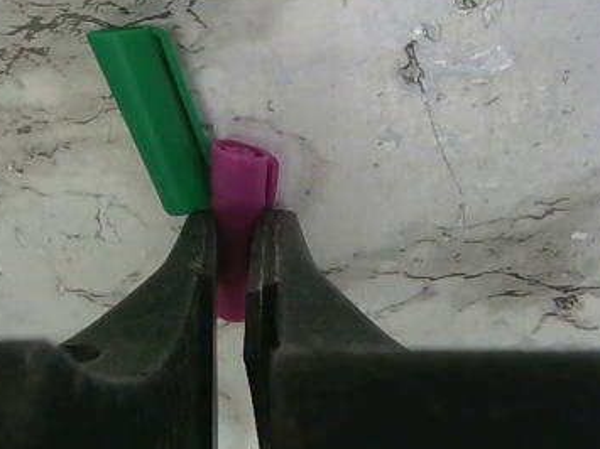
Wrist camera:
<question>In this picture, how far from the camera is the magenta cap at (244, 167)? Use millimeters.</question>
<answer>136 mm</answer>
<question>Let's figure out how wide the green cap at (139, 61) is. Use millimeters.</question>
<answer>14 mm</answer>
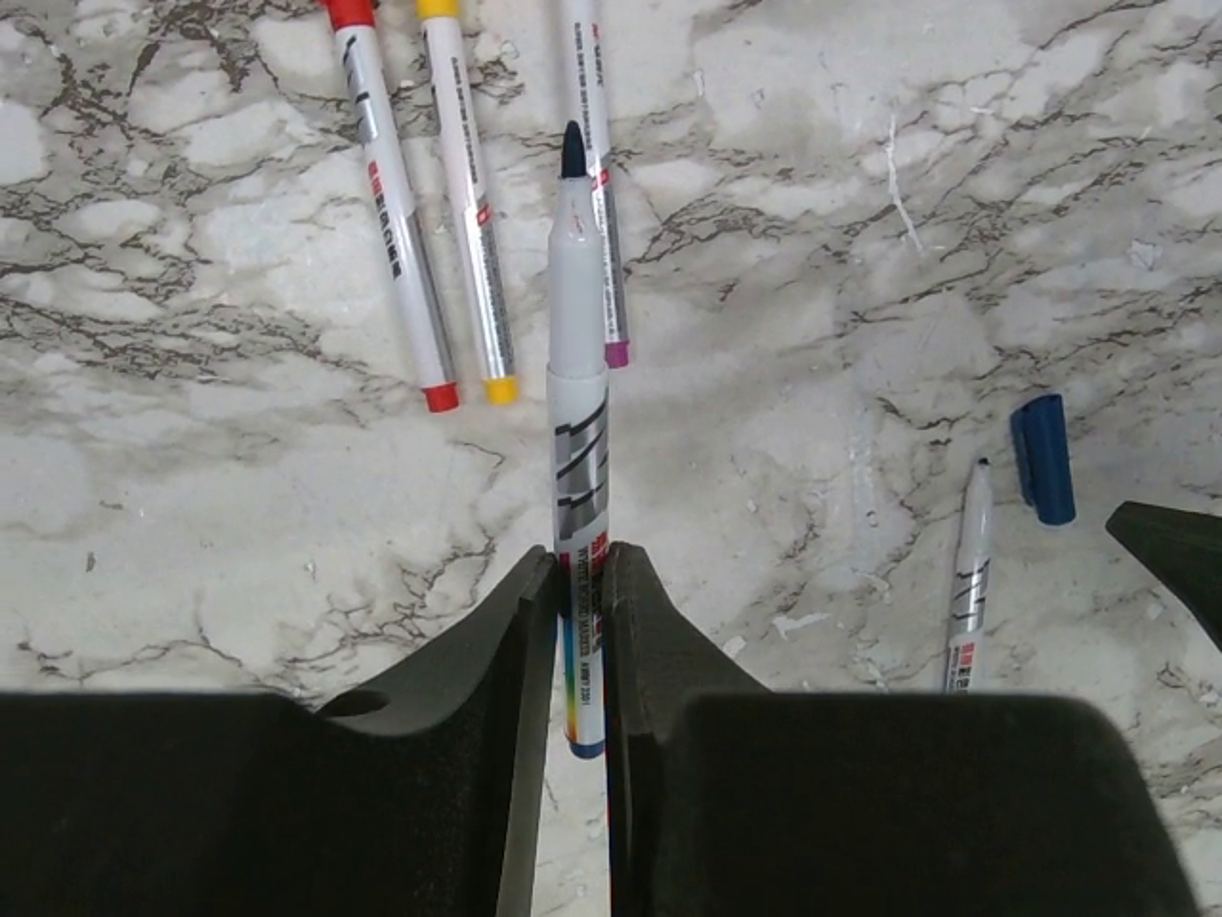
<question>In this picture, how far from the camera is the blue cap at (1037, 425)? Use millimeters.</question>
<answer>229 mm</answer>
